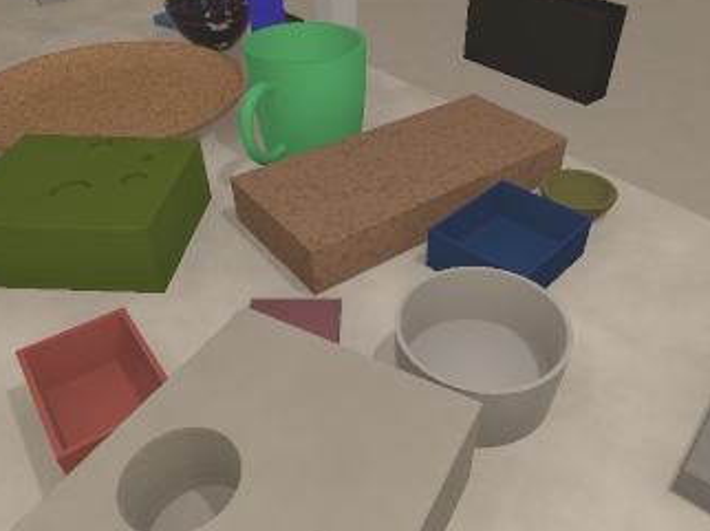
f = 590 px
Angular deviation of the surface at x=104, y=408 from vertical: 90 deg
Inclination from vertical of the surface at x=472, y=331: 89 deg
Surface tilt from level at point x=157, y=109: 0 deg
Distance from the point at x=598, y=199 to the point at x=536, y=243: 3 inches
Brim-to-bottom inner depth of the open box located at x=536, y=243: 1 inch
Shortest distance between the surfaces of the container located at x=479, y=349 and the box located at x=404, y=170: 3 inches
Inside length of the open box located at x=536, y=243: 3 inches
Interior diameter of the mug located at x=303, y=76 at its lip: 4 inches
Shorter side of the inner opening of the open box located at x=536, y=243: 3 inches
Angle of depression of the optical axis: 40 deg
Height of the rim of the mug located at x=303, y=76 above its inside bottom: 4 inches
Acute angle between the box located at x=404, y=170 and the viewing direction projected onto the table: 56 deg
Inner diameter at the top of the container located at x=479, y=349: 3 inches
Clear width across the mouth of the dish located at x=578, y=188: 2 inches
